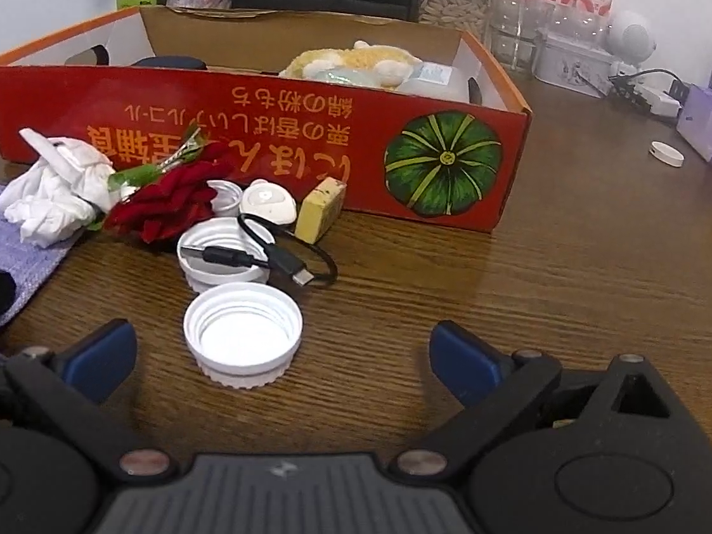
- If the white jar lid at (x=244, y=331) were knocked directly away from the white label at (x=434, y=73), would it slide toward the left or right edge of the picture?
= left
- In the camera's image, would moving the white label at (x=434, y=73) straight to the left head it toward the white jar lid at (x=244, y=331)?
= yes
- Suppose both were swapped for identical balls at the same spots. Which ball would appear tinier, the white label at (x=434, y=73) or the white jar lid at (x=244, y=331)?
= the white label
- Compared with the white jar lid at (x=244, y=331), does the white label at (x=434, y=73) need the focus ring turned more toward minimum focus?
= no
